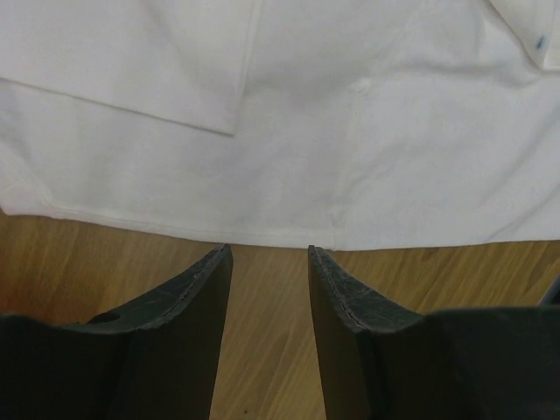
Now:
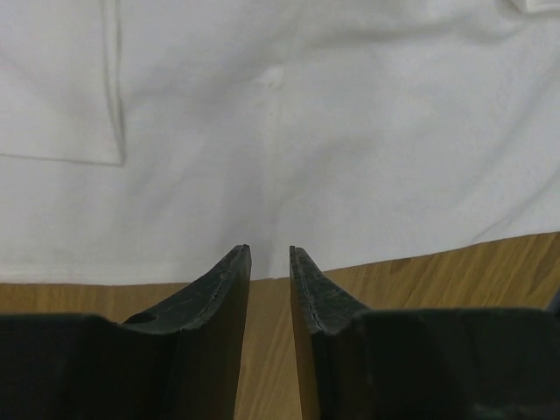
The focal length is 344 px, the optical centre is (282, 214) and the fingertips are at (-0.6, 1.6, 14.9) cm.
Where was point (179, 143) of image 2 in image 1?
[281, 126]
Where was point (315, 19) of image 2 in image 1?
[402, 49]
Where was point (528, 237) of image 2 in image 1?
[528, 242]
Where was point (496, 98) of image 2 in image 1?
[515, 128]
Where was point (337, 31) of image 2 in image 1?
[416, 60]
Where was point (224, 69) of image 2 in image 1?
[329, 73]
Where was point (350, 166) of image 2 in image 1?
[405, 165]
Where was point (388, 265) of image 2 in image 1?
[421, 252]
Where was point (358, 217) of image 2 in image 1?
[405, 207]
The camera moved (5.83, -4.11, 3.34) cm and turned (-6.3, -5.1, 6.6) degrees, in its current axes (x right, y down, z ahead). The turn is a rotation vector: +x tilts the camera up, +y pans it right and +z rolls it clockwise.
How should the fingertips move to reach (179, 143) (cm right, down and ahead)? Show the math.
Same point in image 1: (281, 126)
Lens distortion: small
Corrected for the turn = (281, 126) rotated by (6.3, 5.1, -6.6) degrees = (299, 83)
Disparity in x = 299 − 179 = 120 px
Pixels from centre = 299 − 282 = 17 px
Depth = (focal length × move right − pixels from centre × move ahead) ÷ disparity = (344 × 5.83 − 17 × 3.34) ÷ 120 = (2005.52 − 56.78) ÷ 120 = 1948.74 ÷ 120 = 16.2 cm
Right of the camera = (x − centre x) × depth ÷ focal length = (179 − 282) × 16.2 ÷ 344 = -4.9 cm
Down from the camera = (y − centre y) × depth ÷ focal length = (143 − 214) × 16.2 ÷ 344 = -3.3 cm
Offset = (right, down, depth) − fingertips = (-4.9, -3.3, 16.2) − (-0.6, 1.6, 14.9) = (-4.3, -4.9, 1.3) cm
Would closing now pinch that exact spot? no
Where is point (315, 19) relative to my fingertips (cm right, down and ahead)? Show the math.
Same point in image 1: (402, 49)
Lens distortion: small
Corrected for the turn = (402, 49) rotated by (6.3, 5.1, -6.6) degrees = (422, -24)
Disparity in x = 422 − 315 = 107 px
Pixels from centre = 422 − 282 = 140 px
Depth = (focal length × move right − pixels from centre × move ahead) ÷ disparity = (344 × 5.83 − 140 × 3.34) ÷ 107 = (2005.52 − 467.6) ÷ 107 = 1537.92 ÷ 107 = 14.4 cm
Right of the camera = (x − centre x) × depth ÷ focal length = (315 − 282) × 14.4 ÷ 344 = 1.4 cm
Down from the camera = (y − centre y) × depth ÷ focal length = (19 − 214) × 14.4 ÷ 344 = -8.2 cm
Offset = (right, down, depth) − fingertips = (1.4, -8.2, 14.4) − (-0.6, 1.6, 14.9) = (2.0, -9.8, -0.5) cm
Would closing now pinch that exact spot? no
